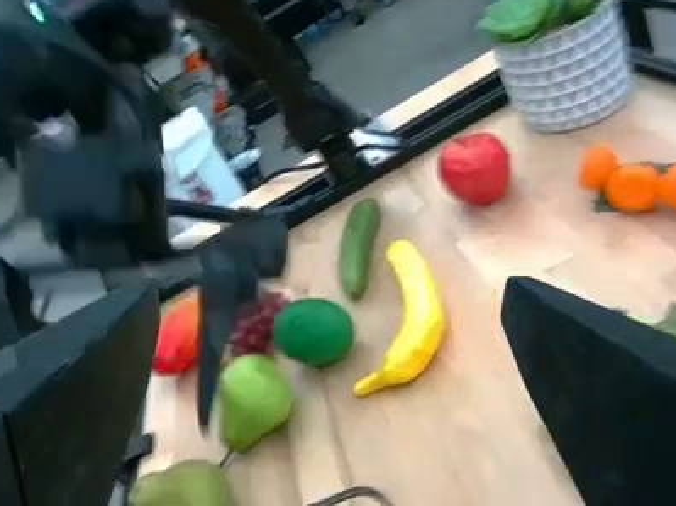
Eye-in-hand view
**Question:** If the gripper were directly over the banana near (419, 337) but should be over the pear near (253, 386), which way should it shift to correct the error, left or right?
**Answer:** left

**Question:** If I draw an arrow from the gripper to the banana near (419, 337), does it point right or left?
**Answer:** right

